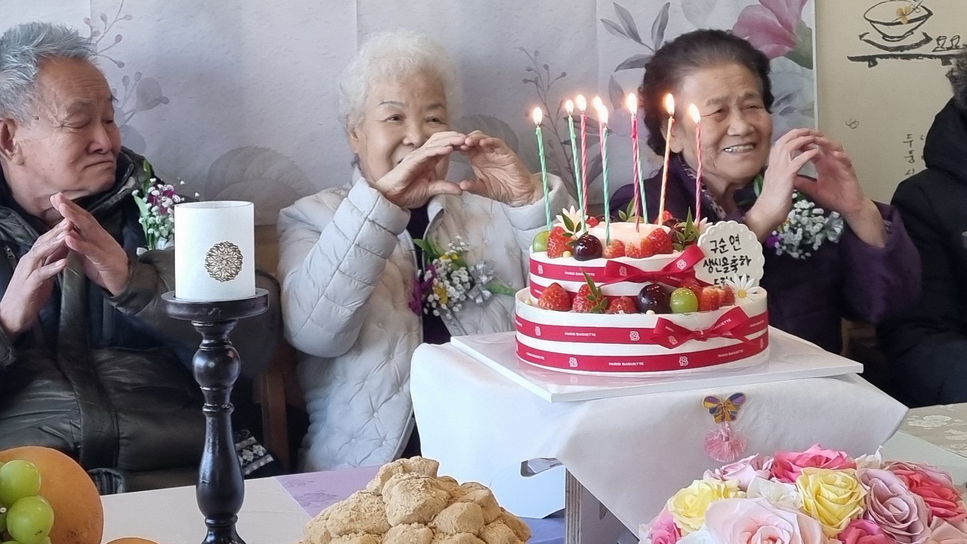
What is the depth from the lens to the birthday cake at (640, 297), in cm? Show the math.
Edge pixels: (515, 298), (766, 295)
Actual size parallel to the image plane ≈ 24.7 cm
Apparent size = √((766 − 515)² + (298 − 295)²) = 251 px
Focal length ≈ 1740 px
Depth = focal length × actual size ÷ apparent size = 1740 × 24.7 ÷ 251 = 171.2 cm
